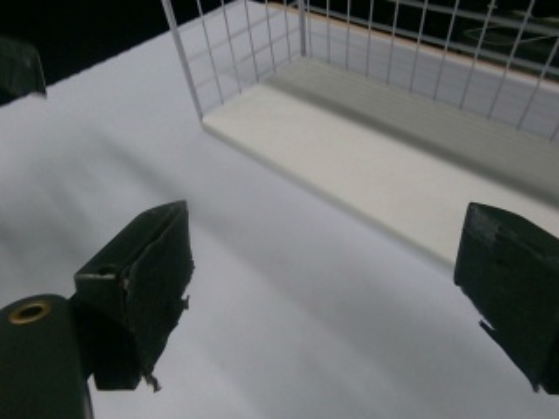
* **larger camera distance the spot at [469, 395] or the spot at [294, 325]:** the spot at [294, 325]
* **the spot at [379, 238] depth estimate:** 270 mm
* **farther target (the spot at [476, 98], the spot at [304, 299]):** the spot at [476, 98]
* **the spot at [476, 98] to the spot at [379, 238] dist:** 192 mm
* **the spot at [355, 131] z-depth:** 332 mm
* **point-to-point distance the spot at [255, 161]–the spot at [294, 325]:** 157 mm
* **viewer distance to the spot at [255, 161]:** 338 mm
